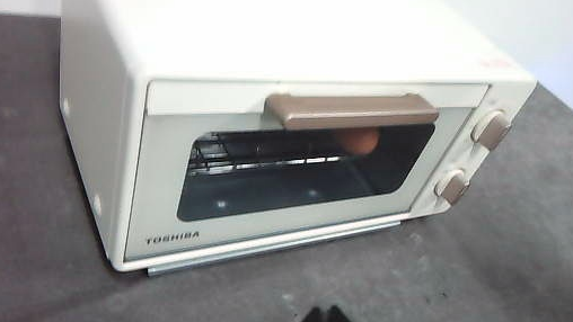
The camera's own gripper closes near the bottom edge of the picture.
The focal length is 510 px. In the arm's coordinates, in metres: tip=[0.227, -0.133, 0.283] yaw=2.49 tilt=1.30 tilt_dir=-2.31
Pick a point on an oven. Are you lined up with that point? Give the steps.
Oven: pixel (240, 28)
Going straight down, the gripper lands: below the image
Offset right in the image ≈ -0.051 m
Offset up in the image ≈ 0.262 m
Image right, in the arm's axes = (cos(yaw), sin(yaw)) = (cos(2.49), sin(2.49)) = (-0.795, 0.606)
Image up, in the arm's axes = (-sin(yaw), cos(yaw)) = (-0.606, -0.795)
Move = offset right × image right + offset up × image up = -0.051 × (-0.795, 0.606) + 0.262 × (-0.606, -0.795) = (-0.118, -0.239) m
Target = tip + move = (0.227, -0.133) + (-0.118, -0.239) = (0.109, -0.372) m
Length of the move = √((-0.118)² + (-0.239)²) = 0.267 m
Lined up (within 0.02 m)? 0.267 ≥ 0.02, so no
